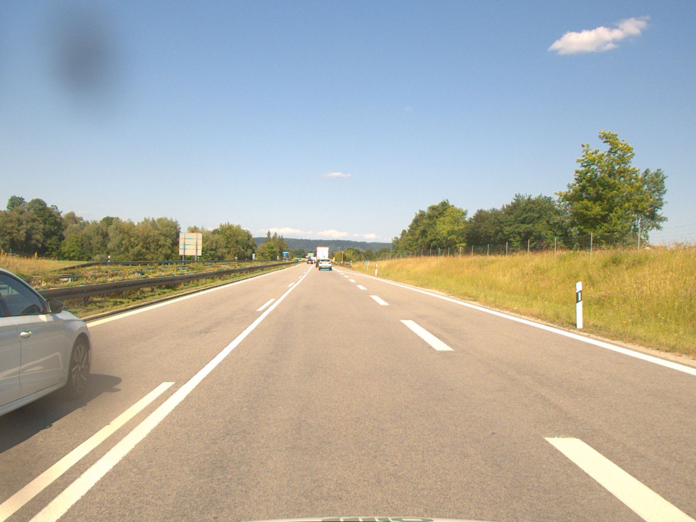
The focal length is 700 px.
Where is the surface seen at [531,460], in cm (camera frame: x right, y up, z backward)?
(143, -148, -549)

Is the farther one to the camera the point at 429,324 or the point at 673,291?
the point at 673,291

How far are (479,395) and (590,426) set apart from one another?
5.43 feet

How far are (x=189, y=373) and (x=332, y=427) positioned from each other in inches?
142

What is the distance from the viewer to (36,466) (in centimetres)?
515

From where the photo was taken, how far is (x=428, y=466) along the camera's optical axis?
17.1 ft

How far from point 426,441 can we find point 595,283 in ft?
73.6

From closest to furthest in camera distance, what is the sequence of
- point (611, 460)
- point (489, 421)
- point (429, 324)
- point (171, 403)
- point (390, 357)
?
point (611, 460)
point (489, 421)
point (171, 403)
point (390, 357)
point (429, 324)

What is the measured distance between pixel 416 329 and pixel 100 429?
32.0 feet

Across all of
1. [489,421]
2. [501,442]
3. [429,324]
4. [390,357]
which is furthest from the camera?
[429,324]

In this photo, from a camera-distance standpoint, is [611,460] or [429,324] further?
[429,324]

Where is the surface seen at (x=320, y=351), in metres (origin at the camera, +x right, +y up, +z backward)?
(-0.46, -1.43, -11.68)

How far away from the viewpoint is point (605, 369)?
1004 cm

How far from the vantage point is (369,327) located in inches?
623

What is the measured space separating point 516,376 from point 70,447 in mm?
5777

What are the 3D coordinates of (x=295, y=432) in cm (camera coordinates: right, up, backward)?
(-47, -145, -622)

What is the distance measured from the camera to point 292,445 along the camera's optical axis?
19.0ft

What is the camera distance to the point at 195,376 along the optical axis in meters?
9.18

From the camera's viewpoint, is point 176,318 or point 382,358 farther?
point 176,318

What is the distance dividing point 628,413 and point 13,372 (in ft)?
19.2

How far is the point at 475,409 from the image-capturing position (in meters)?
7.35

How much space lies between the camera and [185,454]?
557 centimetres

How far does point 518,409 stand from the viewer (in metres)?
7.22
